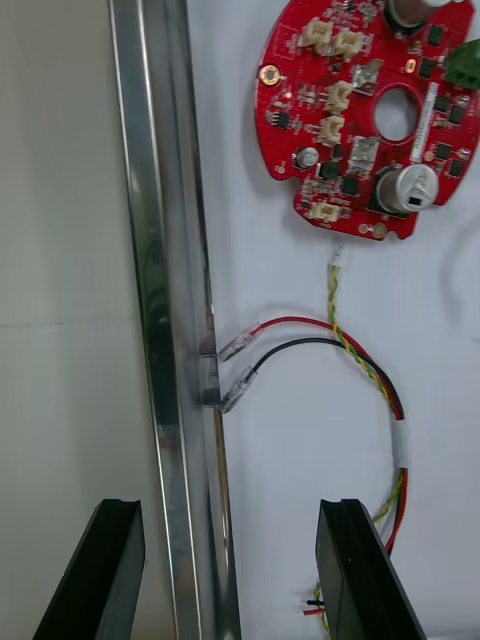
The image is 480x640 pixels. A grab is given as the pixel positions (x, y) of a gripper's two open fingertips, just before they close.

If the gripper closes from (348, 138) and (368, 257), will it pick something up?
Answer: No

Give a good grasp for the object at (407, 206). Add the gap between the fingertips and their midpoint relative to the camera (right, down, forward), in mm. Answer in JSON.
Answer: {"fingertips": [[390, 136], [402, 242]], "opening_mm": 38, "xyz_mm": [61, -47, 144]}

